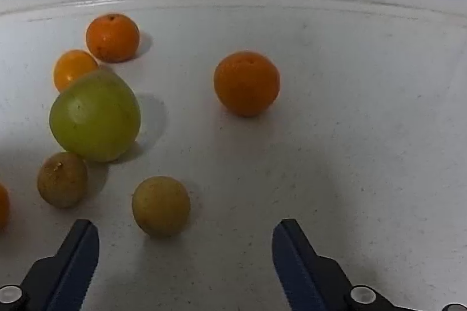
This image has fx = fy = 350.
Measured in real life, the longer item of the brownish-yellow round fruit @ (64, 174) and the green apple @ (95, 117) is the green apple.
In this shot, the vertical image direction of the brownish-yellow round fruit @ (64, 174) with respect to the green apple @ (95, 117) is down.
